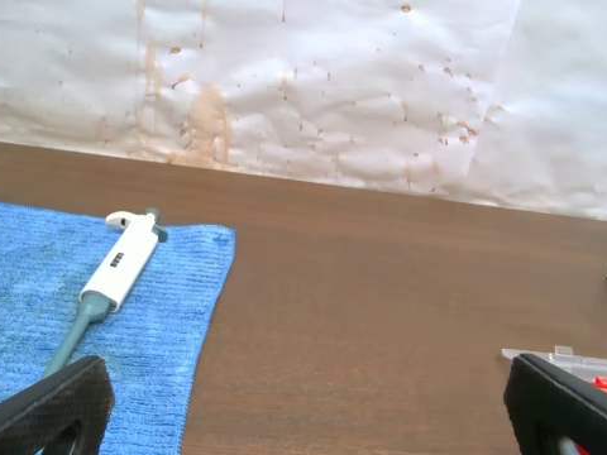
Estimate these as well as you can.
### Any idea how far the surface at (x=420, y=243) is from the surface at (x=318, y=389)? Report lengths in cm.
26.7 cm

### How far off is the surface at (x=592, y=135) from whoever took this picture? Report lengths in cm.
60.2 cm

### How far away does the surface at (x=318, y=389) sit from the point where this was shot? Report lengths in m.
0.296 m

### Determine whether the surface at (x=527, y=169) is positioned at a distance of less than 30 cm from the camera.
no

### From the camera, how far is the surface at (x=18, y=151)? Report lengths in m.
0.572 m

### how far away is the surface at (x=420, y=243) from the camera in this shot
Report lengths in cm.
50.6 cm

